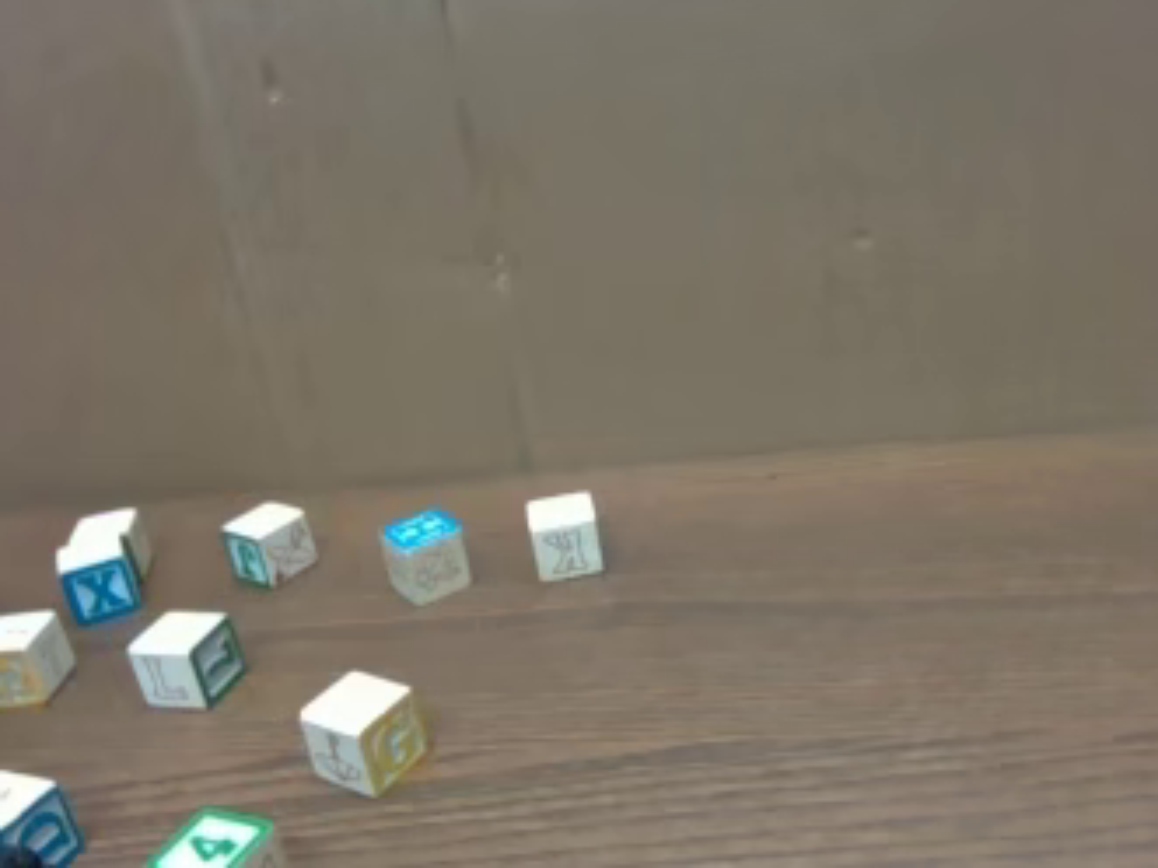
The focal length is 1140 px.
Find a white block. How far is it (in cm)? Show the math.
Pixel: (365, 729)
Edges: (320, 772), (410, 690)
Span in pixels = √((410 − 320)² + (772 − 690)²) = 122 px
Physical span ≈ 4.5 cm
Depth = focal length × physical span / span in pixels = 1140 × 4.5 / 122 = 42.0 cm
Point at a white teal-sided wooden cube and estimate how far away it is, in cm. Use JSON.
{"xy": [8, 813], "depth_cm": 37.5}
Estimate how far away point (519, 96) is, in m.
0.570
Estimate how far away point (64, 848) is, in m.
0.390
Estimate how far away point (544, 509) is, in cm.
53.1
